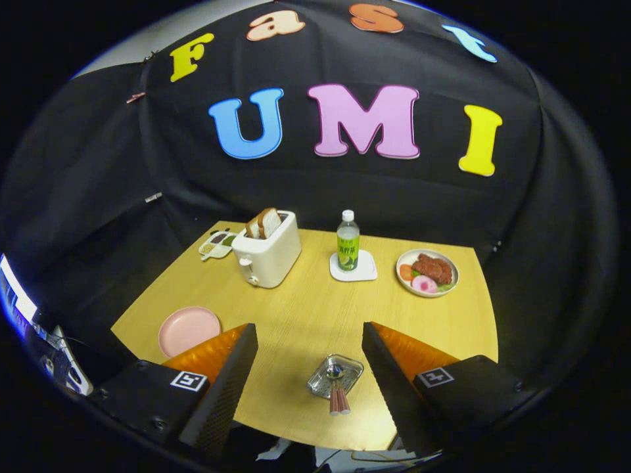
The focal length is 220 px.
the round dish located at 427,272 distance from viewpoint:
533 millimetres.
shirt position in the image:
Not found.
